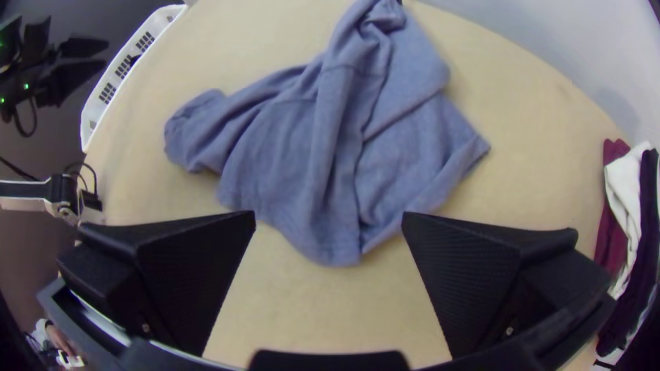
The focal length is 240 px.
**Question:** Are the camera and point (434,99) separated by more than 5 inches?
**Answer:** yep

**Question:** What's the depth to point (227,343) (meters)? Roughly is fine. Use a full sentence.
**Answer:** Point (227,343) appears at a camera distance of 0.19 meters.

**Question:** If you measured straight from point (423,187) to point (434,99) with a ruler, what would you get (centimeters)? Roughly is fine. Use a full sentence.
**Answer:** From point (423,187) to point (434,99) it is 9 centimeters.

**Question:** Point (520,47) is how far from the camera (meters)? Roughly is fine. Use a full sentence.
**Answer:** The camera is separated from point (520,47) by 0.26 meters.

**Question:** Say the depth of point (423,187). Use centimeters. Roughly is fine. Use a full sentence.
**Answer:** From where the picture was taken, point (423,187) is about 19 centimeters away.

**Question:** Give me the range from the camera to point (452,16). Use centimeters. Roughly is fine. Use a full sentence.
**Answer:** Point (452,16) is at a depth of 30 centimeters.

